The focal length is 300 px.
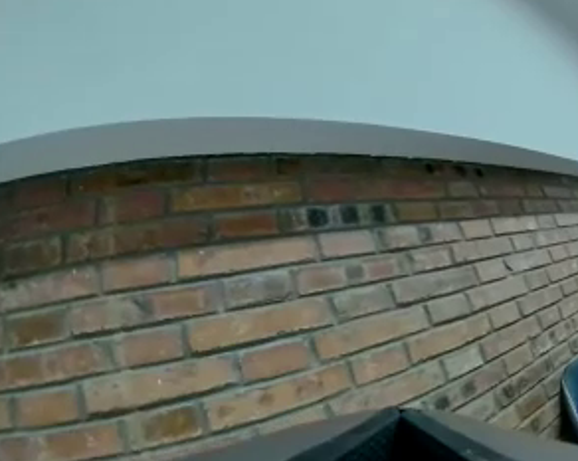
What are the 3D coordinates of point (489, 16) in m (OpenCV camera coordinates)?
(0.737, -0.927, 0.926)

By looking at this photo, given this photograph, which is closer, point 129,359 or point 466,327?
point 129,359

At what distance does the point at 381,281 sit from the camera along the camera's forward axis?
547 millimetres

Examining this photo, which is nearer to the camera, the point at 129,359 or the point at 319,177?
the point at 129,359

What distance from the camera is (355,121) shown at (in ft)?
1.630

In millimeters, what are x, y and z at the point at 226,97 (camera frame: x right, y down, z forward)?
(-100, -199, 461)

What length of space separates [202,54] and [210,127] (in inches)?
5.46

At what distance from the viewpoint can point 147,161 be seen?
56.4 cm

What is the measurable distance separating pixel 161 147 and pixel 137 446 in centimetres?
44.5

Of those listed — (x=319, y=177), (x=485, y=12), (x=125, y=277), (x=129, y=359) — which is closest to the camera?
(x=129, y=359)

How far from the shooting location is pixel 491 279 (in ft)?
1.978

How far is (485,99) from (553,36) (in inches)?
55.19

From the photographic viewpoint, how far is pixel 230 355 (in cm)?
45.7

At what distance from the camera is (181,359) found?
447mm

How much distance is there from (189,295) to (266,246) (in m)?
0.151

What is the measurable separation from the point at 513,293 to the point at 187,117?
2.595ft

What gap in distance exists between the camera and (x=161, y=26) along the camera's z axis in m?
0.496

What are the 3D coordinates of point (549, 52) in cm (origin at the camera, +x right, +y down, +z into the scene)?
(119.5, -96.8, 102.7)

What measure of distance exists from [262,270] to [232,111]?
25.3cm

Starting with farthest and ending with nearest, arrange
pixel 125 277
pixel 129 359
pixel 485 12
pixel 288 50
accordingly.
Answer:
pixel 485 12 → pixel 288 50 → pixel 125 277 → pixel 129 359

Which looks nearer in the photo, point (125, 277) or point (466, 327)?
point (125, 277)

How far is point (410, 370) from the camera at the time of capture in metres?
0.483

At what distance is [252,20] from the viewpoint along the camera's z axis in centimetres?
54.4
